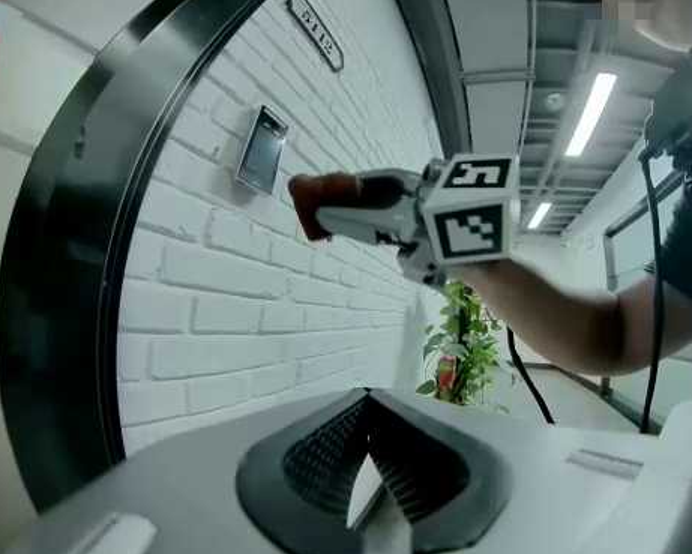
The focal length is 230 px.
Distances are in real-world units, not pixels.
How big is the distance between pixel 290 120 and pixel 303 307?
1.354ft

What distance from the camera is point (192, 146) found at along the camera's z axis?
10.87 inches

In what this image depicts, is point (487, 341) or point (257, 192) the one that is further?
point (487, 341)

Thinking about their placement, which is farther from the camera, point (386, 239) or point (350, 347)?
point (350, 347)

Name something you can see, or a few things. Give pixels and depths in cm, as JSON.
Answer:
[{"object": "cloth", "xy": [314, 201], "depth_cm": 23.1}]

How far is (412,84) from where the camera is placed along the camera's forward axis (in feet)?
4.214

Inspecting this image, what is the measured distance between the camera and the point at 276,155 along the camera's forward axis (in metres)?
0.384

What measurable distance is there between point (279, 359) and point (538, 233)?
6484 millimetres

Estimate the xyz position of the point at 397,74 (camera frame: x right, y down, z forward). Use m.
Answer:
(0.262, -1.154, 1.014)

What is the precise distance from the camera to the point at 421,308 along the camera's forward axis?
157.3 cm

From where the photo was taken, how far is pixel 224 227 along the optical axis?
33.8cm

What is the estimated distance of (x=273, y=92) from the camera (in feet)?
1.255

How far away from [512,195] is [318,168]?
1.602 feet

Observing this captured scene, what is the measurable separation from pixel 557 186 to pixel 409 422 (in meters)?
4.766

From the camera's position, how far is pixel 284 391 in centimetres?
46.0

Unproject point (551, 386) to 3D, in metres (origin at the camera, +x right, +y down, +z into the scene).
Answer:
(3.898, 2.123, 3.070)

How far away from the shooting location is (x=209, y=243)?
0.319m

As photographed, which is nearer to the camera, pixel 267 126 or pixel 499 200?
pixel 499 200
